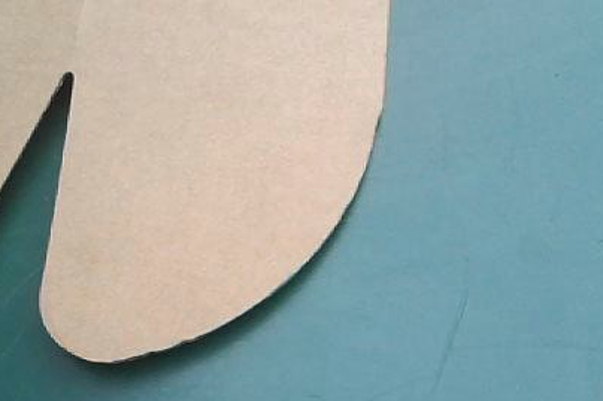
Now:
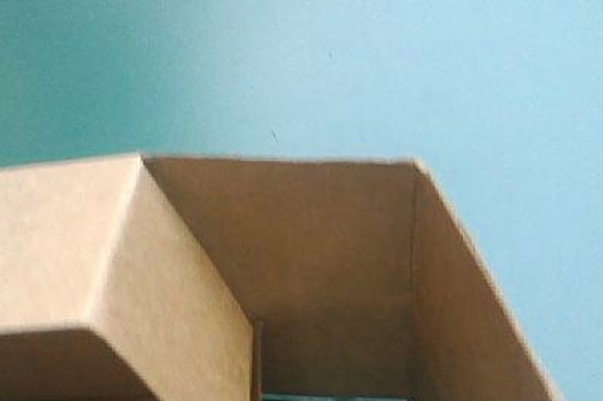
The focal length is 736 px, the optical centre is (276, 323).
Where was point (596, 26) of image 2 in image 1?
out of view
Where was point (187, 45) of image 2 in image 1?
out of view
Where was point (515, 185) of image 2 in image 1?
out of view
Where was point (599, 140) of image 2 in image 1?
out of view
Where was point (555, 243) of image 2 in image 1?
out of view
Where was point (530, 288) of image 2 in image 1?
out of view
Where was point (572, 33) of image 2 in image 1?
out of view
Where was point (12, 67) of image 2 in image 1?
out of view
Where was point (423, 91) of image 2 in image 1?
out of view
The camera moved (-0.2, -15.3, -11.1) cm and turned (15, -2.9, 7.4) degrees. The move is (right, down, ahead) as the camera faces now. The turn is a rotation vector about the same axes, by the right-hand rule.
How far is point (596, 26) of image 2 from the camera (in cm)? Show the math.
In image 1: out of view, so can't triangulate
Depth by eye ≈ 54.6 cm
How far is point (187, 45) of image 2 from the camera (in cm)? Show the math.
In image 1: out of view, so can't triangulate
Depth by eye ≈ 58.7 cm
